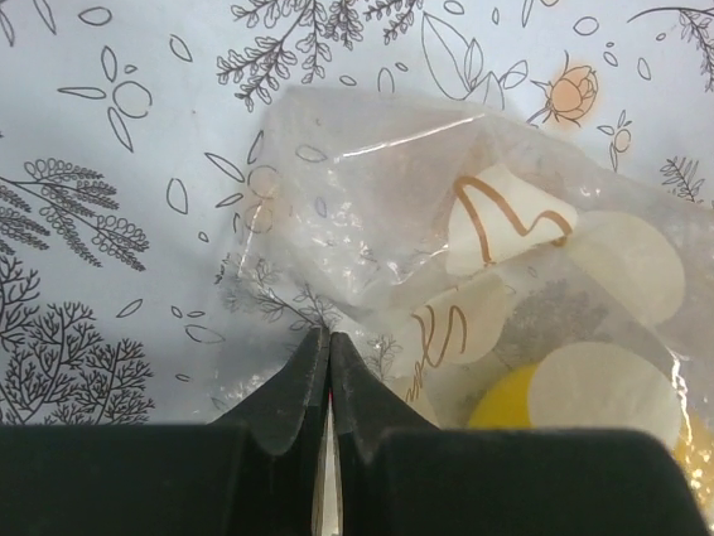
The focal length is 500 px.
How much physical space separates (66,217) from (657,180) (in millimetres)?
198

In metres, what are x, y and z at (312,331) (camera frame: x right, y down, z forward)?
(-0.013, 0.019, 0.145)

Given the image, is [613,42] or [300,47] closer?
[300,47]

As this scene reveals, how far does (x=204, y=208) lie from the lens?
12.5 centimetres

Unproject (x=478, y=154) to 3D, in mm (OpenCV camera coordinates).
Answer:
(37, -34, 153)

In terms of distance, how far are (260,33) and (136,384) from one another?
0.096m

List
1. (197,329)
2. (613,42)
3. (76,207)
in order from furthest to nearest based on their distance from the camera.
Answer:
(613,42)
(197,329)
(76,207)

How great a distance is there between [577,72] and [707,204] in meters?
0.093

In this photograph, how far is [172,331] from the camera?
0.131m

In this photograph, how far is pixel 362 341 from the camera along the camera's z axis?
156 millimetres

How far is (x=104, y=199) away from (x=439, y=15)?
10.0cm

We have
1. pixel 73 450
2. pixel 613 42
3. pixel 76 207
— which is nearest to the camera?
pixel 73 450

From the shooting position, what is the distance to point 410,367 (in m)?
0.168

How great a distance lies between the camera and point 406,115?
0.141m

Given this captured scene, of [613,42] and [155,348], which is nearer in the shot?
[155,348]

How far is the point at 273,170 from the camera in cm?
13.0

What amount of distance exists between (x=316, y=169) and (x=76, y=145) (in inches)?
2.29

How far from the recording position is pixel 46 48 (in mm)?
102

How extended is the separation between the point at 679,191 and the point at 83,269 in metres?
0.210

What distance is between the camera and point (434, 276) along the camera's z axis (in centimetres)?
15.8

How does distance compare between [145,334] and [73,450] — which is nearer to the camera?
[73,450]

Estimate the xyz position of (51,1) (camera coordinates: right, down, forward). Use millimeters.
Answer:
(-64, -55, 100)

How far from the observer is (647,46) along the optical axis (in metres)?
0.169
